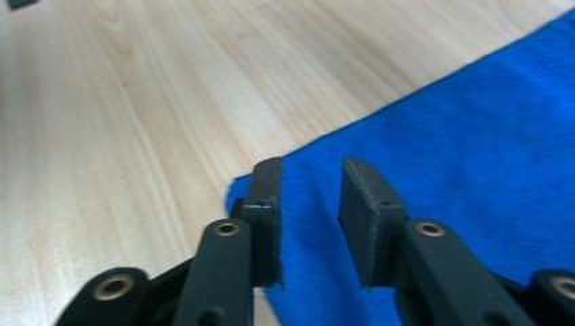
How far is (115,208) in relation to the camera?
0.465 ft

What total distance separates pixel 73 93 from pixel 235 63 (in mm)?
101

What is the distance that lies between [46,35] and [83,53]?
0.129 feet

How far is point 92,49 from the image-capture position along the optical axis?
0.199m

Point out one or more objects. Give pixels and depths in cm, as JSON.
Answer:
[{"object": "cloth", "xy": [476, 136], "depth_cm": 14.8}]

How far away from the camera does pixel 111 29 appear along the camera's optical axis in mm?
209

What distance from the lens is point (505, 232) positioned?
0.123 m

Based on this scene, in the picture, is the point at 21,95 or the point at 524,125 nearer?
the point at 524,125

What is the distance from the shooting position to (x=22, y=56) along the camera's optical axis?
200 mm

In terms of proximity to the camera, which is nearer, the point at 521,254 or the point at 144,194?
the point at 521,254

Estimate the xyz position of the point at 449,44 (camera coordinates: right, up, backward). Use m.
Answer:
(0.102, 0.074, -0.183)

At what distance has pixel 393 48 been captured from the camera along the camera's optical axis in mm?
184

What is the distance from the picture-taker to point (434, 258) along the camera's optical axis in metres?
0.059

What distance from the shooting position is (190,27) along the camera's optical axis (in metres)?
0.205

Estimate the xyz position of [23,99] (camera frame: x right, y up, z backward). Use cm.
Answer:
(-16.2, 3.9, -18.0)

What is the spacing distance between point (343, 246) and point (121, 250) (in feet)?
0.324

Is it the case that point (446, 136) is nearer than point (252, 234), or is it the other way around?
point (252, 234)
